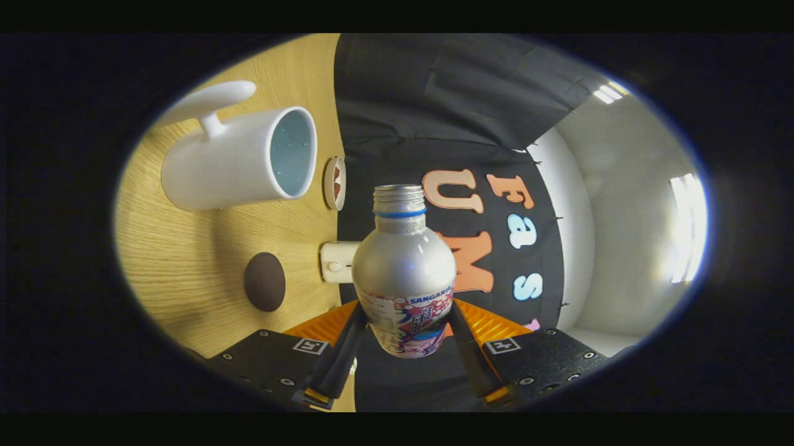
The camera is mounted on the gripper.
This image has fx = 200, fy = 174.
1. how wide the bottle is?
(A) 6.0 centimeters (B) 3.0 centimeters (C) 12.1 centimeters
A
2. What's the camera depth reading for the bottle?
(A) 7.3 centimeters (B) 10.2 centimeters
B
